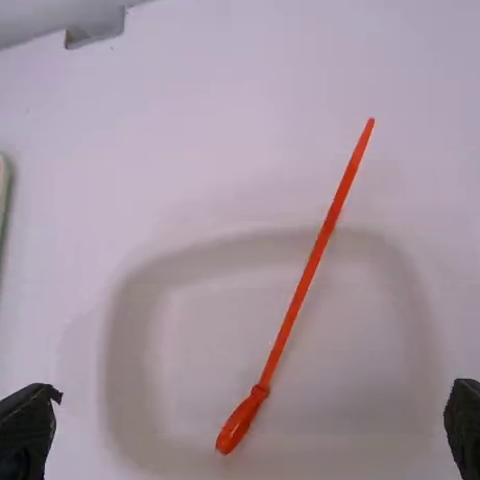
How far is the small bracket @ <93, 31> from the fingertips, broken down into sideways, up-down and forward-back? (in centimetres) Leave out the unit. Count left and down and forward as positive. (15.8, -9.6, 38.5)
